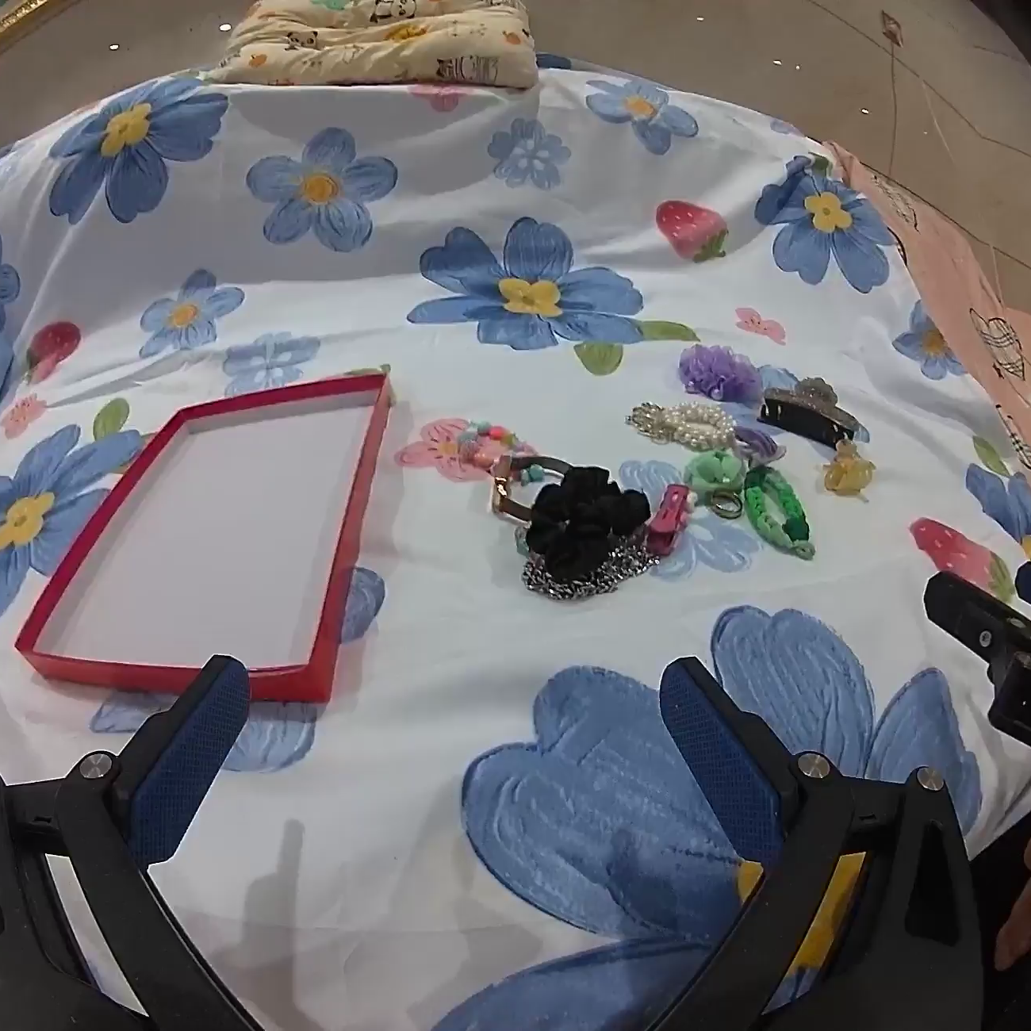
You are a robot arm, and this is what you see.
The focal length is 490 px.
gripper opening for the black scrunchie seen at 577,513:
49mm.
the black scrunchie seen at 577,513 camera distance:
251mm.
